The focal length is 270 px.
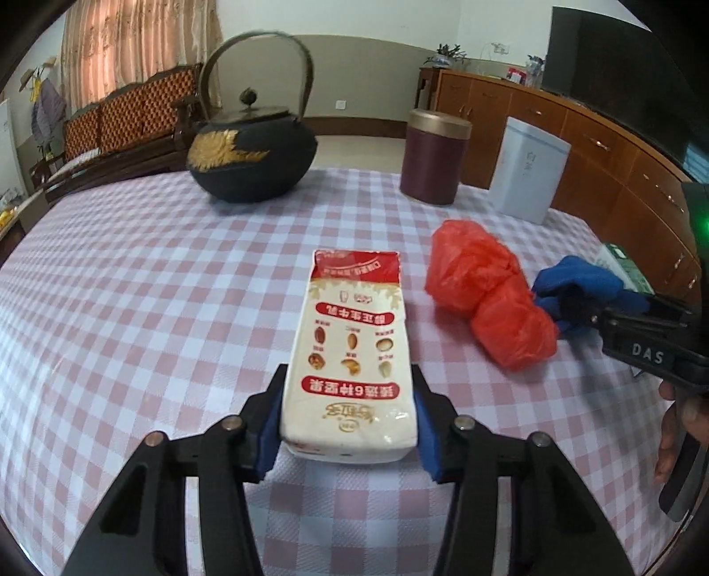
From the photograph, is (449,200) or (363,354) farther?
(449,200)

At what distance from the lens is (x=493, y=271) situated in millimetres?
126

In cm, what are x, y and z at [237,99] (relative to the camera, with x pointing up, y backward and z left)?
(169.3, -165.8, 91.2)

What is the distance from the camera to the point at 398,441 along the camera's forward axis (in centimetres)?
8.3

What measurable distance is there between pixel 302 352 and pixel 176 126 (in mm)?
1942

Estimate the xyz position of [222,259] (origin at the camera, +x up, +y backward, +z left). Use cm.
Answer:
(3.4, -20.1, 10.0)

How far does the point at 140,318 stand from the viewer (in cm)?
15.5

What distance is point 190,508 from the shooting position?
0.083 m

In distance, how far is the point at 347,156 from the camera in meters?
1.674

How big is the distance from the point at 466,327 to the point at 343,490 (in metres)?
0.126

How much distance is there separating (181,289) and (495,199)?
359 millimetres

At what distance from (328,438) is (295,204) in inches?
9.45

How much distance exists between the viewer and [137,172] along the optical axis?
1253 millimetres

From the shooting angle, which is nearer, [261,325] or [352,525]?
[352,525]

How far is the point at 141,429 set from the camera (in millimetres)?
105

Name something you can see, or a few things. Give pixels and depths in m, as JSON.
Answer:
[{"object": "milk carton", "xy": [352, 355], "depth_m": 0.111}]

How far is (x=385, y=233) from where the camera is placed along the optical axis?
0.236m

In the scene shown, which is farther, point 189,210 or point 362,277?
point 189,210
